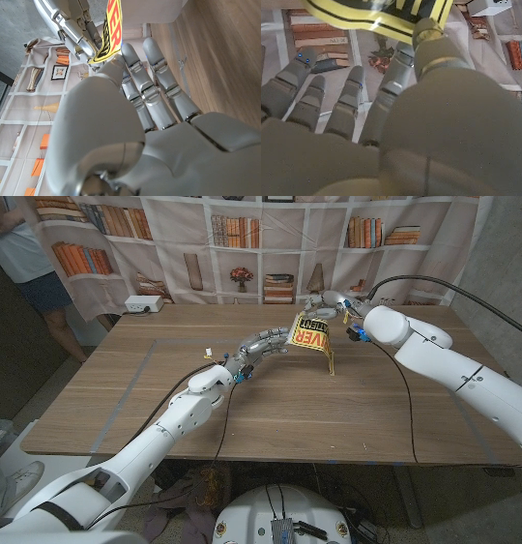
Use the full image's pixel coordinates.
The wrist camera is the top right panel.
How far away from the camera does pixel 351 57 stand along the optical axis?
54.5 centimetres

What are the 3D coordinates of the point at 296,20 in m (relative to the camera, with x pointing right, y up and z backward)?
(-0.214, 0.161, -0.482)

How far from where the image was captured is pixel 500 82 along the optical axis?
81.4 centimetres

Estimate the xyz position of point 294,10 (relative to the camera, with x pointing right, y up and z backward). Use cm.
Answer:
(-21.5, 18.0, -47.2)

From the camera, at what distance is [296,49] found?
0.477 m

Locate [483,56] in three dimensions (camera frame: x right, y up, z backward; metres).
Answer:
(0.295, 0.129, -0.788)

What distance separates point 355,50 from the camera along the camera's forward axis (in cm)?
55.2

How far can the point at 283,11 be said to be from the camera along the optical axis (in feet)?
1.526

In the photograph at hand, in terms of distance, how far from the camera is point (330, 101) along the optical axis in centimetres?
50.5

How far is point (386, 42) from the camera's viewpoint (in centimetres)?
60.1

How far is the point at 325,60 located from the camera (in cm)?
50.9

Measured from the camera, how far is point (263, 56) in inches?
17.36
